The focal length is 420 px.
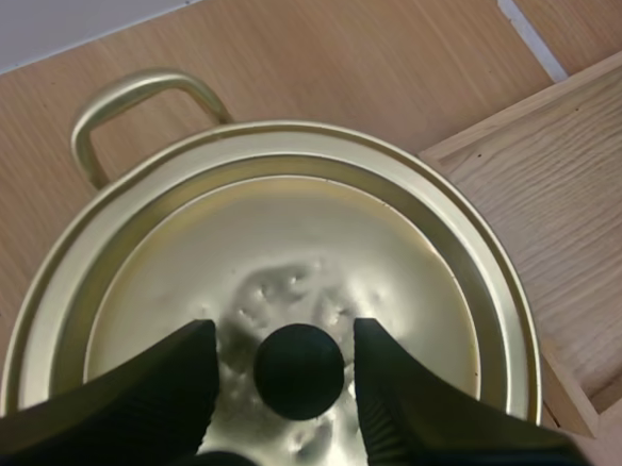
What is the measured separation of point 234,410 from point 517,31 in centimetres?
28.1

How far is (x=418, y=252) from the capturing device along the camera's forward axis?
150 millimetres

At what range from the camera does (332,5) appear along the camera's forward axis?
0.836 ft

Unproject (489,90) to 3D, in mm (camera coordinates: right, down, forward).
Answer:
(111, -89, 252)

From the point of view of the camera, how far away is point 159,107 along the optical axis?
22.9 centimetres

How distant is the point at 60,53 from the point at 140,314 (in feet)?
0.575

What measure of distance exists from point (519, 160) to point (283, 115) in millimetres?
137

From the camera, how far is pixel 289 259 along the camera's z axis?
14.4 cm

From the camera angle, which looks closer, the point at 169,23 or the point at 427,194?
the point at 427,194

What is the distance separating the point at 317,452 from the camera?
0.127 meters

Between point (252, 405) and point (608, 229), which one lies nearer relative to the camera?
point (252, 405)

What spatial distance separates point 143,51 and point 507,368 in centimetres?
24.1

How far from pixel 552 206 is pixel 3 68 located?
1.010 feet

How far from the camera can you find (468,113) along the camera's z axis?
247 mm

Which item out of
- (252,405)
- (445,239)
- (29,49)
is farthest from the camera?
(29,49)

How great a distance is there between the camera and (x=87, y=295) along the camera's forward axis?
135 mm

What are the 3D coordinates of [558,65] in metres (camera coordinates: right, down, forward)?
(0.162, -0.110, 0.261)

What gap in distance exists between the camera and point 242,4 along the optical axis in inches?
9.81

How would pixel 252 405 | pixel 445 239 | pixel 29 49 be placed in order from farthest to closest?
pixel 29 49 > pixel 445 239 > pixel 252 405

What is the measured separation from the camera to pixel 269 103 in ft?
0.775

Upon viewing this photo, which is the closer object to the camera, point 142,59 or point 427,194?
point 427,194

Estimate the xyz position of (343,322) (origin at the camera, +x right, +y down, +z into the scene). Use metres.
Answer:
(0.011, 0.030, 0.138)

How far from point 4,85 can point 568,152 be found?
31.5cm
